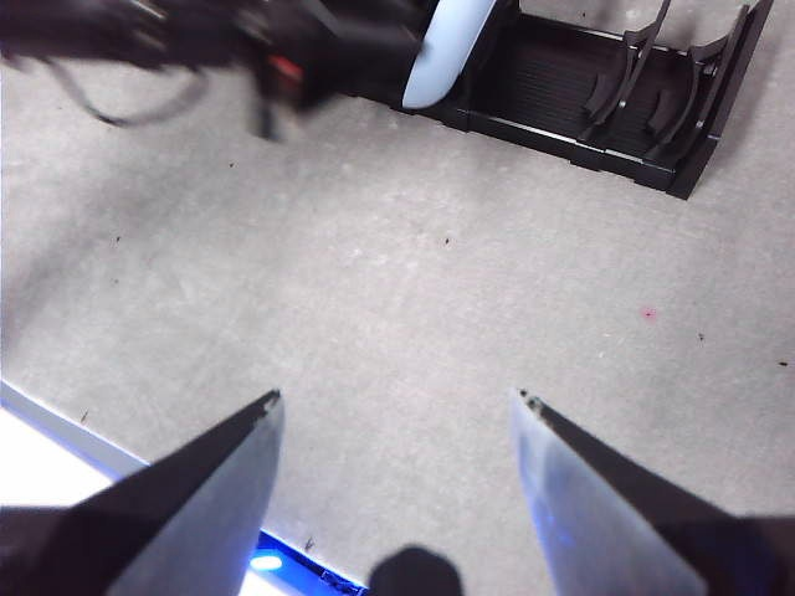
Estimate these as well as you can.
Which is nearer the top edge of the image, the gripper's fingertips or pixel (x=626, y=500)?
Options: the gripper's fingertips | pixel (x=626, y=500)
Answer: the gripper's fingertips
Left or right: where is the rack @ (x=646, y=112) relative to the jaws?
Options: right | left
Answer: right
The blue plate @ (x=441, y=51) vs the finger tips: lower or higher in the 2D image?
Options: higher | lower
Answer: higher
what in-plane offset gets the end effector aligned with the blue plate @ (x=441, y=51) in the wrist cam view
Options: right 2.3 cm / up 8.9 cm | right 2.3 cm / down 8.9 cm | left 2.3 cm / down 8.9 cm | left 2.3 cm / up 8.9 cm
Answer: right 2.3 cm / up 8.9 cm
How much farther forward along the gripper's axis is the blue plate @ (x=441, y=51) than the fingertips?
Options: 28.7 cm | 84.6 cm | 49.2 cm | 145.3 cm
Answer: 28.7 cm
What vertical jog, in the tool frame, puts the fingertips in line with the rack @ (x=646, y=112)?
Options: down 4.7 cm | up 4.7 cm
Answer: up 4.7 cm
